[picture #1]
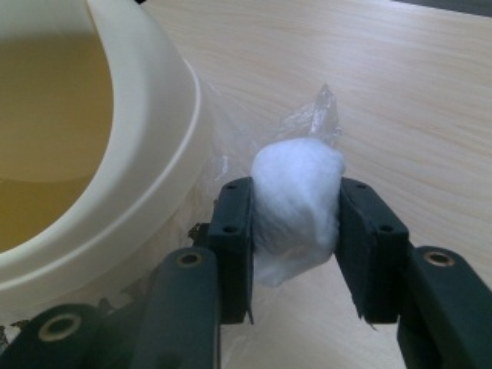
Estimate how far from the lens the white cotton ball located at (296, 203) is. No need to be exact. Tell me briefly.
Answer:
9 cm from the camera.
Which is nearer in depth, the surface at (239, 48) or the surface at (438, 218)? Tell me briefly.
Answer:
the surface at (438, 218)
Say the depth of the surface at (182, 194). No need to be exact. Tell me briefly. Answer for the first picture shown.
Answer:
12 cm.
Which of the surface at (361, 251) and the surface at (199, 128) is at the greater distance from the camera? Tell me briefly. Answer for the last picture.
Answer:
Farther: the surface at (199, 128)
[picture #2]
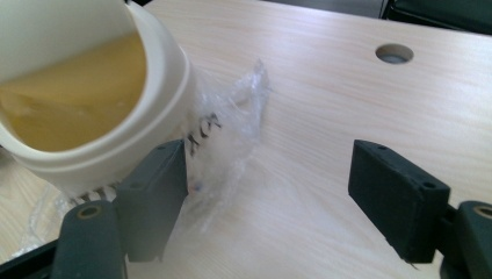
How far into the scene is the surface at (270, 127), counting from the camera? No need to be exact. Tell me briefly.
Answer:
Roughly 31 cm.
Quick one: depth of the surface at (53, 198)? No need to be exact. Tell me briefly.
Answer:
Roughly 29 cm.
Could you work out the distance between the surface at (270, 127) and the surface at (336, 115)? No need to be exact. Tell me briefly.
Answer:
Around 8 cm.
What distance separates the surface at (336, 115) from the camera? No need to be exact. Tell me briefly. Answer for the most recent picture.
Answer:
About 31 cm.
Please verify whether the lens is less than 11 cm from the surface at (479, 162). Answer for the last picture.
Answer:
No.
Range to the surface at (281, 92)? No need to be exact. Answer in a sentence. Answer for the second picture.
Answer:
The surface at (281, 92) sits about 35 cm away.
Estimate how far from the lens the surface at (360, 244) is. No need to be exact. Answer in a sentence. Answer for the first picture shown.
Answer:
The camera is 8 cm from the surface at (360, 244).
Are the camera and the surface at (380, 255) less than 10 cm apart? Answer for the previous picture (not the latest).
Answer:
Yes.
